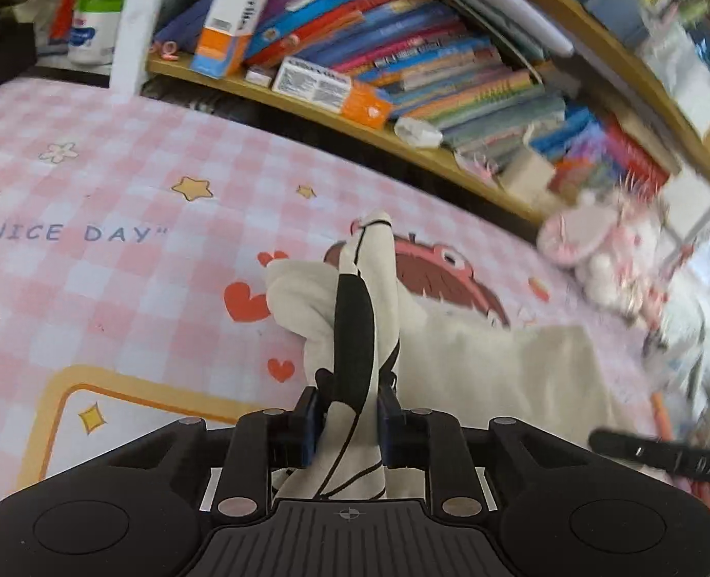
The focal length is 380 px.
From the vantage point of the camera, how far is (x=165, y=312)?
0.695 feet

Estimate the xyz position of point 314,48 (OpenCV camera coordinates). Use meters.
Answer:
(-0.051, -0.313, 0.427)

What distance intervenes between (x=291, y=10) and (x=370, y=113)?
17.4cm

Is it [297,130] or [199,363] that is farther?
[297,130]

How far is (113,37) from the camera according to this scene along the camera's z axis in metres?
0.363

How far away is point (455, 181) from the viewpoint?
49.2cm

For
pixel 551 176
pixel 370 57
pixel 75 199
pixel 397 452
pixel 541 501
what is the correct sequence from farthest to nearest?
pixel 551 176 → pixel 370 57 → pixel 75 199 → pixel 397 452 → pixel 541 501

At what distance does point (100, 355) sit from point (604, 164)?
26.69 inches

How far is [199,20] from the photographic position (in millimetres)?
383

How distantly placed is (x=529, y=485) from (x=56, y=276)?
0.260m

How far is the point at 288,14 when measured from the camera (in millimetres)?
389

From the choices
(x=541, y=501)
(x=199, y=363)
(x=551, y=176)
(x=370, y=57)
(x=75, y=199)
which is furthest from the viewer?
(x=551, y=176)

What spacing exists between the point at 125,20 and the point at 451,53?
1.347 feet

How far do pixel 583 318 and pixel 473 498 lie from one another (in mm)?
497

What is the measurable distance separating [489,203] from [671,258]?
40.9cm

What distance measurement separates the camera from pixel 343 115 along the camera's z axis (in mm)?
440

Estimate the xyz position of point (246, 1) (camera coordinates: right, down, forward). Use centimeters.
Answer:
(-11.6, -31.4, 31.8)

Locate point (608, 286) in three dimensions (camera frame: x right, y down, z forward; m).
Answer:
(0.364, -0.006, 0.464)

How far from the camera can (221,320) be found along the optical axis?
22.7 cm

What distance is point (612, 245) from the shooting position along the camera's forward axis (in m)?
0.460

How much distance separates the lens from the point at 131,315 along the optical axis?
0.199 meters

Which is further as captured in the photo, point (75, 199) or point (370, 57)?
point (370, 57)

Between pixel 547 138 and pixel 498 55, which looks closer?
pixel 498 55
